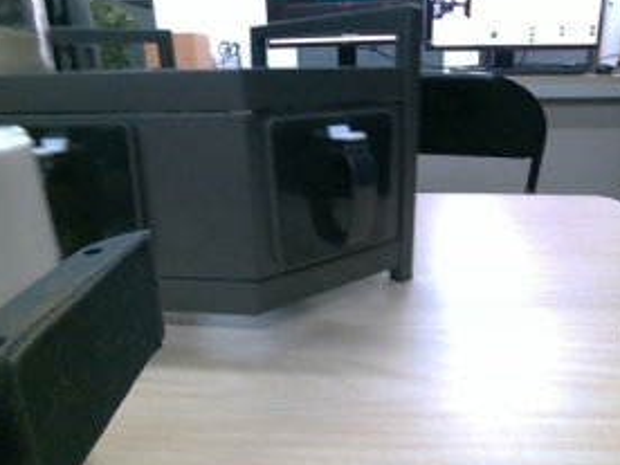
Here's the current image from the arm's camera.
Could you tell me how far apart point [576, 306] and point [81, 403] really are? The distance of point [576, 306] from point [81, 403] is about 9.1 inches.
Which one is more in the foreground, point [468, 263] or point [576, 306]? Measured from the camera, the closer of point [468, 263] and point [576, 306] is point [576, 306].
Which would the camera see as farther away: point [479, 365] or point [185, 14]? As for point [479, 365] and point [185, 14], the farther away is point [185, 14].
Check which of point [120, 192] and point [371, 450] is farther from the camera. Between point [120, 192] and point [371, 450], the greater distance from the camera belongs to point [120, 192].
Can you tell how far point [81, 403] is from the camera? From the look of it, point [81, 403] is 2.8 inches from the camera.
